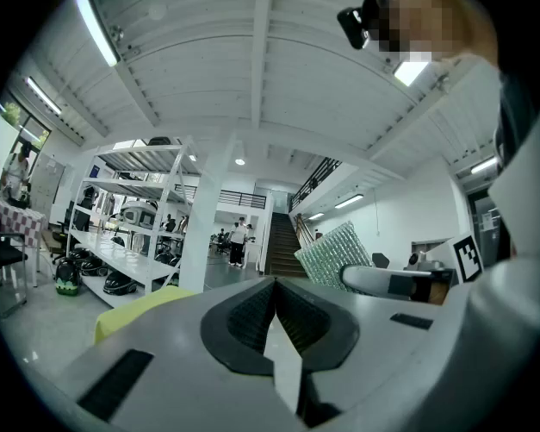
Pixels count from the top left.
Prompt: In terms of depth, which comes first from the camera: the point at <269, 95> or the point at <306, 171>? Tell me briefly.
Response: The point at <269, 95> is the nearer one.

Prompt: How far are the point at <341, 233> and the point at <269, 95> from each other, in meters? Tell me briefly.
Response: Straight line: 2.01 m.

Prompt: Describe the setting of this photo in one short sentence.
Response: It is a large indoor workspace with white walls and a high white ceiling.

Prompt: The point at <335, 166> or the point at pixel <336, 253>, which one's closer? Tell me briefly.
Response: It looks like the point at pixel <336, 253> is nearer.

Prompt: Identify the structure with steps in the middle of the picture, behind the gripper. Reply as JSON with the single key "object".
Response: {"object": "staircase"}

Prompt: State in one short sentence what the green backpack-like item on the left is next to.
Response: It is on the floor next to the metal shelving unit.

